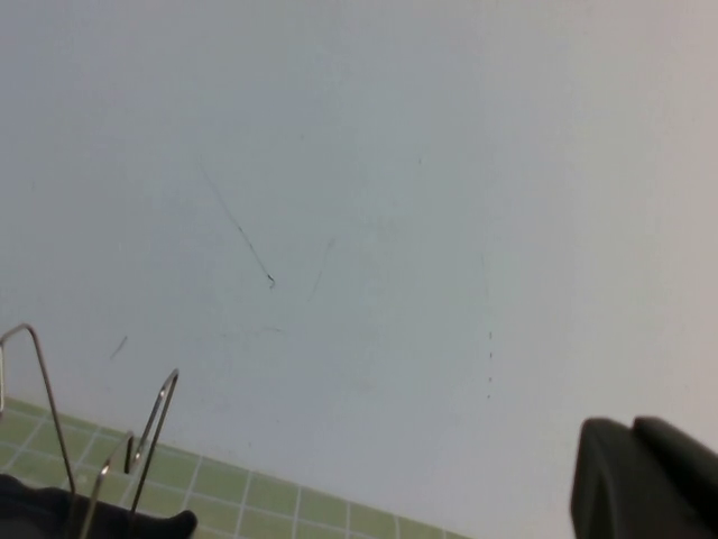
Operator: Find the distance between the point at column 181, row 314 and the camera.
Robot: 58.2 centimeters.
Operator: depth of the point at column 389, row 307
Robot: 57.2 centimeters.
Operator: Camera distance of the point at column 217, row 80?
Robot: 51.8 centimeters.
